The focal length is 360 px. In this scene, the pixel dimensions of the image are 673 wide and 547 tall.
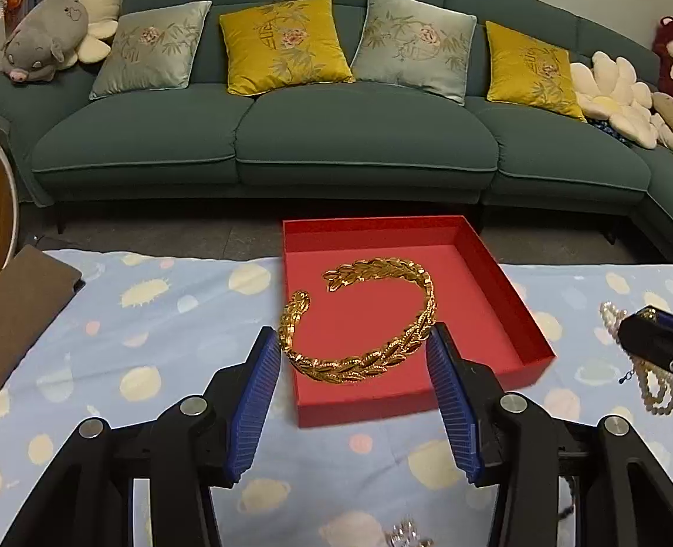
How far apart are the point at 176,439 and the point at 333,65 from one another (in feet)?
3.970

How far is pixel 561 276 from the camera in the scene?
443 millimetres

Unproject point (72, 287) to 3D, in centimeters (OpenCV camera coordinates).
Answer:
(-32.8, 2.4, 36.4)

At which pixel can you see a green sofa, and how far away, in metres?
(354, 145), 0.848 metres

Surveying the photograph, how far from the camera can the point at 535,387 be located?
1.045ft

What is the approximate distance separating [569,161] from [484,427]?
1.095 m

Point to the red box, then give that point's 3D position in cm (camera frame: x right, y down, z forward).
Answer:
(521, 327), at (19.2, 5.9, 34.3)

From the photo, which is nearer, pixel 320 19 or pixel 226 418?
pixel 226 418

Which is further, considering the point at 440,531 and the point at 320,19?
the point at 320,19

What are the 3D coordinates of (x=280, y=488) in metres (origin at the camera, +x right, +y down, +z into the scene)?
(-0.045, 0.168, 0.247)

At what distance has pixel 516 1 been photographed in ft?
3.563

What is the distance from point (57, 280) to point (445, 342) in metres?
0.467

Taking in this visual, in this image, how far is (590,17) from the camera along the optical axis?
113.7cm

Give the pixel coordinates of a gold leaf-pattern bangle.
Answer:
[361,321]

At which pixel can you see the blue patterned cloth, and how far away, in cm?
(149,356), 32.2 cm

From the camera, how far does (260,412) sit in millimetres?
97

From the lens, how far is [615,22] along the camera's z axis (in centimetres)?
112.7

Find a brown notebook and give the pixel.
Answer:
(11, 315)

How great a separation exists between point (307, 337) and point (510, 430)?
0.985 ft

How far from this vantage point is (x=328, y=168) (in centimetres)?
86.2

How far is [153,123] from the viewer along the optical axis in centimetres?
83.3

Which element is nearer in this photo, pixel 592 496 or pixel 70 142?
pixel 592 496
